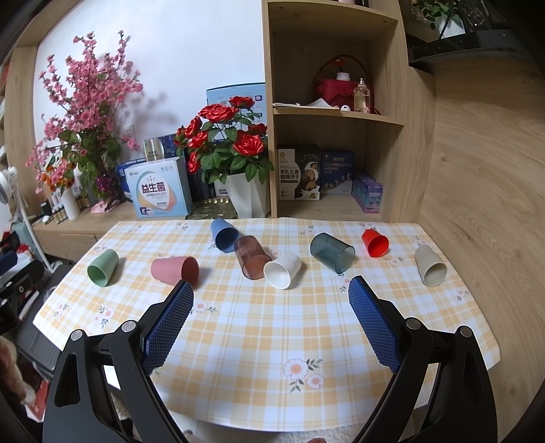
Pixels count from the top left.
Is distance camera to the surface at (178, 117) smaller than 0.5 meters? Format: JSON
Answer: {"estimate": false}
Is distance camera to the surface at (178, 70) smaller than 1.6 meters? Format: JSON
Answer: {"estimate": true}
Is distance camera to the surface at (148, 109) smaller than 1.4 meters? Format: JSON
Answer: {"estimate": true}
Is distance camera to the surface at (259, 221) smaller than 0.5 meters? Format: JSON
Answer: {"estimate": false}
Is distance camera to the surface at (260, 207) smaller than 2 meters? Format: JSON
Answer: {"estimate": true}
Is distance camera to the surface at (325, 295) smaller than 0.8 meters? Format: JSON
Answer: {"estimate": true}
